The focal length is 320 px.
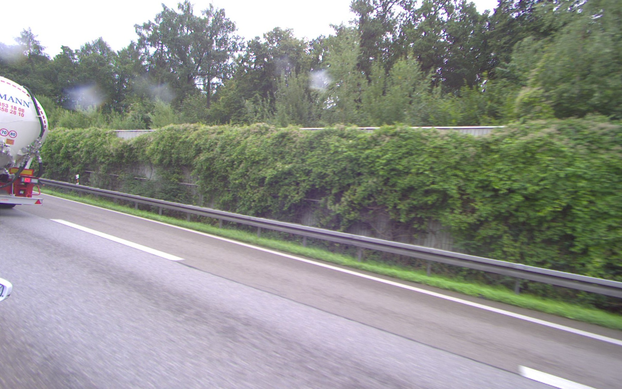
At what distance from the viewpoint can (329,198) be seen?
11387mm

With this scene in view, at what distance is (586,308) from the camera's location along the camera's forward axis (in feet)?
24.7

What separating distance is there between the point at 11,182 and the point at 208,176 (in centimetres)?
704

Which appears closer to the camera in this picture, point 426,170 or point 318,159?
point 426,170

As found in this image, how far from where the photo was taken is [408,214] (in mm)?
10331

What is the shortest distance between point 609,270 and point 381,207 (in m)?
5.91

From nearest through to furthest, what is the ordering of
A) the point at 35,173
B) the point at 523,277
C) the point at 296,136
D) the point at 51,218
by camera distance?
the point at 523,277
the point at 35,173
the point at 51,218
the point at 296,136

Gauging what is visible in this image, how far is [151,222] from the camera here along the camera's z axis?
1225 cm

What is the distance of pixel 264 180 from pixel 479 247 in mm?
8264

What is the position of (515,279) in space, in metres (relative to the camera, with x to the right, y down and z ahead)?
(5.57, 2.00, 8.75)

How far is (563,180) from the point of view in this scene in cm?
790

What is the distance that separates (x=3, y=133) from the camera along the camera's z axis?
801cm

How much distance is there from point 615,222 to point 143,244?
36.6ft

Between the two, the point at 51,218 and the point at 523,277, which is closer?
the point at 523,277

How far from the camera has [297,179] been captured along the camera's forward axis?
40.4 feet

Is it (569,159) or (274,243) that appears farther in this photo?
(274,243)

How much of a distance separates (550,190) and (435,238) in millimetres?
3377

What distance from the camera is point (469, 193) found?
9195 millimetres

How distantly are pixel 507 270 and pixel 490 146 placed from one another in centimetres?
359

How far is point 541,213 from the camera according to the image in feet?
26.7

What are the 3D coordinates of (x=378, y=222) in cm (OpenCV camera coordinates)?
(234, 65, 1123)

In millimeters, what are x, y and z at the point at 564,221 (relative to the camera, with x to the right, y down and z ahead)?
(6436, 454, 8162)

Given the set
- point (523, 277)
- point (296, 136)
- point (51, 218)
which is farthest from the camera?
point (296, 136)
